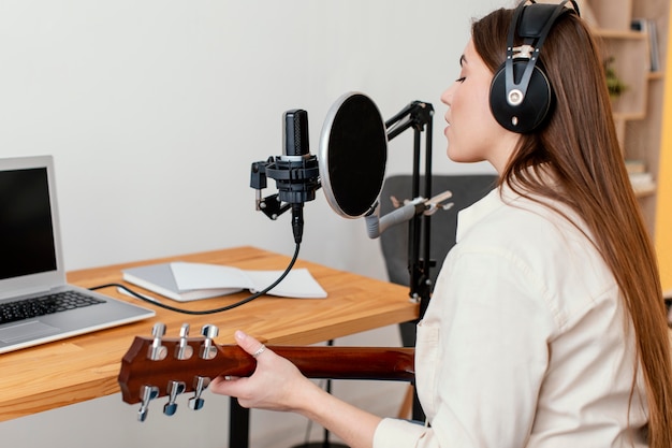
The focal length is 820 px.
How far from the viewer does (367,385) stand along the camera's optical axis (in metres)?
2.72

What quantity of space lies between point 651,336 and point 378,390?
183 centimetres

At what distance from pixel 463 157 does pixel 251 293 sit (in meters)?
0.66

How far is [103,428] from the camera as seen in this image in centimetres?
204

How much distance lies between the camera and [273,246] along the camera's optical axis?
2.35 metres

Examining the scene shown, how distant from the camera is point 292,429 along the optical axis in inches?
97.9

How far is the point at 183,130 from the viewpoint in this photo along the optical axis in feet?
6.83

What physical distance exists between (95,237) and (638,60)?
2.76m

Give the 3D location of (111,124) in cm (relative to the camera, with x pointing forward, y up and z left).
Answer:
(194, 24, 53)

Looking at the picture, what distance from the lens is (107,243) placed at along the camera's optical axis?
78.1 inches

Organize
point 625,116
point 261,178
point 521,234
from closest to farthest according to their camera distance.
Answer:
point 521,234
point 261,178
point 625,116

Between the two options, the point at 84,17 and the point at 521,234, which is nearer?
the point at 521,234

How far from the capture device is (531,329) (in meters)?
0.89

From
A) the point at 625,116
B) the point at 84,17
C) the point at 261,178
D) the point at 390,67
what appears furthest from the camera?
the point at 625,116

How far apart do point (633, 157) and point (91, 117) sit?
2916 mm

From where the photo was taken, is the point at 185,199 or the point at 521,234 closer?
the point at 521,234

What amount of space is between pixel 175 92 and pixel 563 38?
1.24 meters

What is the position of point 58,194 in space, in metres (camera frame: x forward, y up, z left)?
(1.88, 0.07, 0.64)

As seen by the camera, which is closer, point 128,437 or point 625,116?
point 128,437

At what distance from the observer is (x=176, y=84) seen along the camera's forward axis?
2.05 m

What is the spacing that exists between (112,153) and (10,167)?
515 mm

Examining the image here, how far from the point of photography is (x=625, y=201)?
102cm

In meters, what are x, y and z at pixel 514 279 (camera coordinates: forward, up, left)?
(0.89, -0.06, -0.19)
